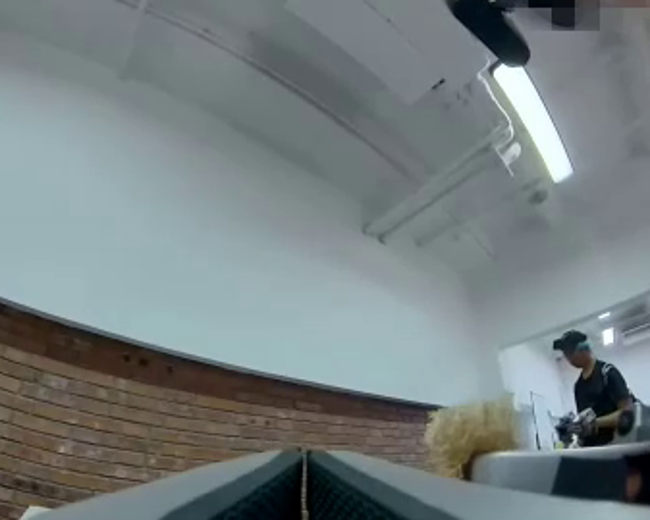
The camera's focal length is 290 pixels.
camera range to the spot at (215, 339) ... 1.23 m
camera range to the spot at (168, 282) ... 1.22 m
camera range to the spot at (350, 370) ... 1.68 m
camera range to the spot at (394, 324) ... 2.20 m
camera range to the spot at (107, 309) ... 0.98 m
